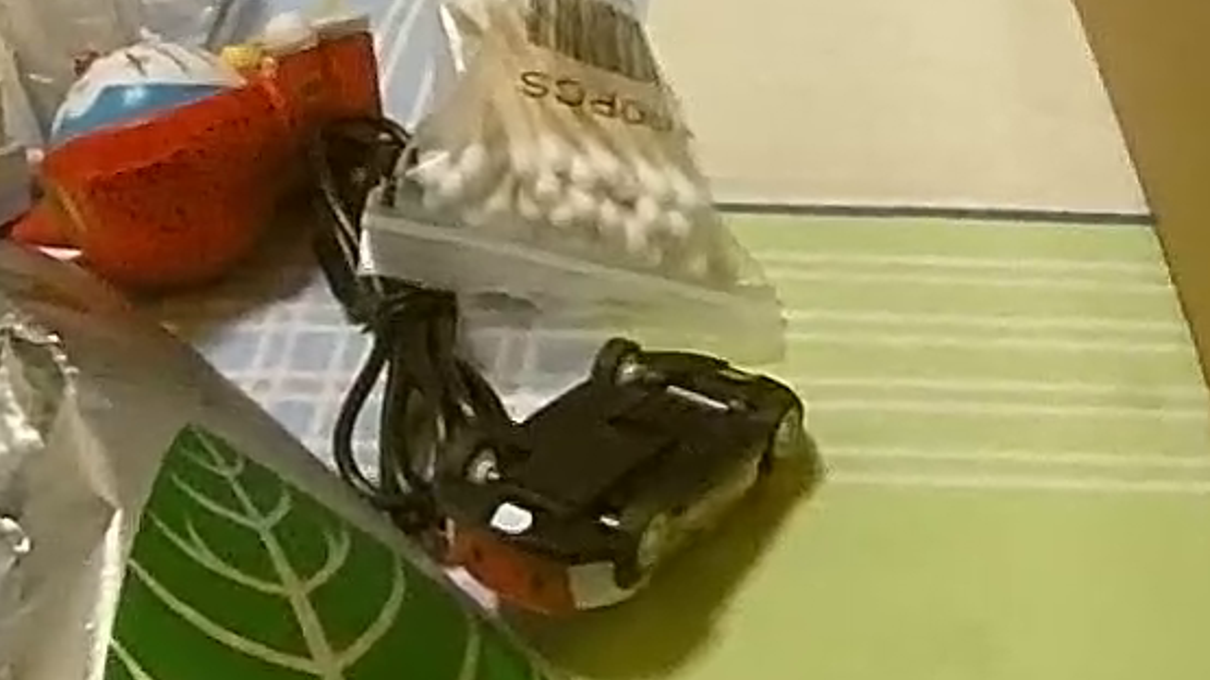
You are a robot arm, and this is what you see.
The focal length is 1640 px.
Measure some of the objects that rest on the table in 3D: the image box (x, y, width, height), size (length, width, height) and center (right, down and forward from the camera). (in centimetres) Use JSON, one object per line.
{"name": "black toy car", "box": [447, 340, 355, 275], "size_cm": [5.8, 3.0, 2.6], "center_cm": [0.3, 2.3, 24.0]}

